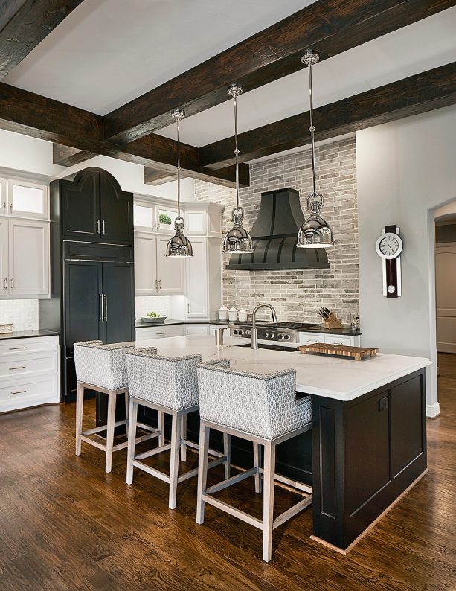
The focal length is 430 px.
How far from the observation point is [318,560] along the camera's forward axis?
7.18 feet

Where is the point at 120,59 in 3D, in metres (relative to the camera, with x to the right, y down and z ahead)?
(-0.80, -1.74, 3.17)

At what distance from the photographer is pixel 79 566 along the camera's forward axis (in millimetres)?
2158

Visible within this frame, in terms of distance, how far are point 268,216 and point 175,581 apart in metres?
4.75

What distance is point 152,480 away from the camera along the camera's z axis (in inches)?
125

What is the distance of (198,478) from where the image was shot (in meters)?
2.56

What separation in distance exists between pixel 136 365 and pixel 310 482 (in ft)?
4.61

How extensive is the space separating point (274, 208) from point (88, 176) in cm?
250

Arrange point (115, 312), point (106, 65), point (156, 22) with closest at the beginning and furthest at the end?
point (156, 22) → point (106, 65) → point (115, 312)

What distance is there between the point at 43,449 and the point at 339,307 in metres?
3.80

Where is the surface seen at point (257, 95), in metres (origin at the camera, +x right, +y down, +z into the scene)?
(0.26, -1.82, 3.90)

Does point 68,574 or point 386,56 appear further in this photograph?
point 386,56

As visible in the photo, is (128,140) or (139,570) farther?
(128,140)

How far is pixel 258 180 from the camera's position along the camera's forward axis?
21.5 ft

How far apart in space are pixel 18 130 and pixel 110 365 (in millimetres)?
2265

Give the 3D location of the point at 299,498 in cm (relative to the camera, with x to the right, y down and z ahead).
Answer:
(47, 134, 283)

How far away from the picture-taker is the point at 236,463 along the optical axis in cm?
327

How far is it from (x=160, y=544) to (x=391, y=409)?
1.58 metres

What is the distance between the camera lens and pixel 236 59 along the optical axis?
118 inches

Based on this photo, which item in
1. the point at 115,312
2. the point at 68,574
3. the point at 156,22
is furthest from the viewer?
the point at 115,312

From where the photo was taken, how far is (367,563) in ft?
7.04

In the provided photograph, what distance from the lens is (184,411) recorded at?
2.78 metres

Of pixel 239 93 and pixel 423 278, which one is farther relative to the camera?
pixel 423 278
